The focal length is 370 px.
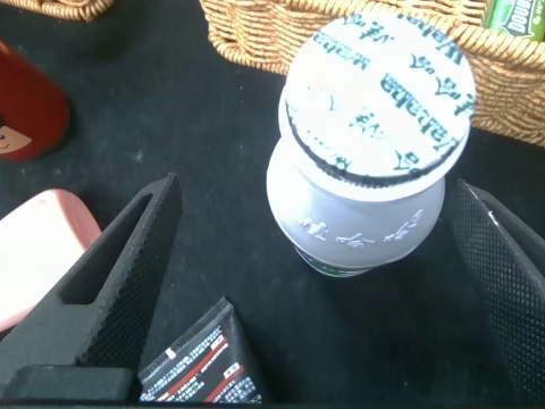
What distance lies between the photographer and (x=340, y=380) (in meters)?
0.18

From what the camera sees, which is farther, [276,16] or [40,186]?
[40,186]

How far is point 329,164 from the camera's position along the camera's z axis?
0.217 feet

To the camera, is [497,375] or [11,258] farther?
[11,258]

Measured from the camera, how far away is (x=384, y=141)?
0.07 meters

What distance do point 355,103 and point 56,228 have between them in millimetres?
177

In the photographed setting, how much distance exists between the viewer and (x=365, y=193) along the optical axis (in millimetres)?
71

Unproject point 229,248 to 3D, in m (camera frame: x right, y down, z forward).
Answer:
(-0.023, 0.024, 0.200)

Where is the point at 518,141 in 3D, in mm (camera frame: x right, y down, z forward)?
(132, -34, 191)

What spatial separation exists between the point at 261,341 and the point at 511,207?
0.15 metres

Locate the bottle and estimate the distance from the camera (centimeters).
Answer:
[374,125], 6.7 centimeters

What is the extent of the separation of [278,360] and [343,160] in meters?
0.15

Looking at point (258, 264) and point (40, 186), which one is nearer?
point (258, 264)

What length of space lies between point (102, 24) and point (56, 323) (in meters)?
0.23

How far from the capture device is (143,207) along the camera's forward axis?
4.38 inches

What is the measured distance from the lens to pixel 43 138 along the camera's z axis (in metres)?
0.22

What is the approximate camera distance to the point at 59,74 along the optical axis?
0.788 feet

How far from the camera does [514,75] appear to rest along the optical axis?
0.475 ft
